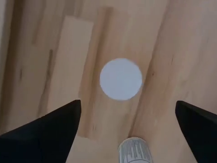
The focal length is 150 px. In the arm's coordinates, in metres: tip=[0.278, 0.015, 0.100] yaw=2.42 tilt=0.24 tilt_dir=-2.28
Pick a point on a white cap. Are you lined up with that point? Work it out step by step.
White cap: pixel (120, 79)
Where the gripper would land: (128, 95)
Error right in the image ≈ -0.008 m
Error up in the image ≈ 0.018 m
Image right, in the arm's axes = (cos(yaw), sin(yaw)) = (cos(2.42), sin(2.42)) = (-0.751, 0.661)
Image up, in the arm's axes = (-sin(yaw), cos(yaw)) = (-0.661, -0.751)
Move = error right · image right + error up · image up = -0.008 · (-0.751, 0.661) + 0.018 · (-0.661, -0.751) = (-0.006, -0.019) m
Goal = tip + move = (0.278, 0.015) + (-0.006, -0.019) = (0.272, -0.004) m
Distance to move = √((-0.006)² + (-0.019)²) = 0.01992 m
Lined up (within 0.02 m)? 0.01992 < 0.02, so yes
